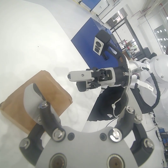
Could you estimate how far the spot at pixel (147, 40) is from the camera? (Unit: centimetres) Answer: 503.1 cm.
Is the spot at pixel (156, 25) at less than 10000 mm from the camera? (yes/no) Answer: Yes.
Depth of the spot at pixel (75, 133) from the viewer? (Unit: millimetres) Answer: 62 mm.
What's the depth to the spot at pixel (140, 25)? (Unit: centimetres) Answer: 499.6 cm.
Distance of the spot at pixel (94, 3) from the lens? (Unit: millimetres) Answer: 3674 mm.
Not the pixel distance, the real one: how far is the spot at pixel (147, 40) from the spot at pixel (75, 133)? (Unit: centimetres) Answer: 747.6 cm.
